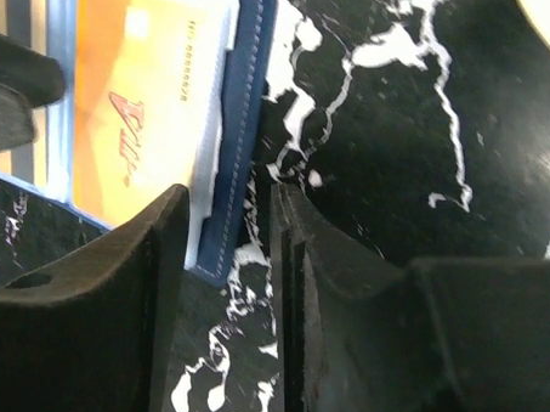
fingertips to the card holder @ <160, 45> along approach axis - 3.5 centimeters.
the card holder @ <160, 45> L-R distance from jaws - Left: 2.1 centimeters.
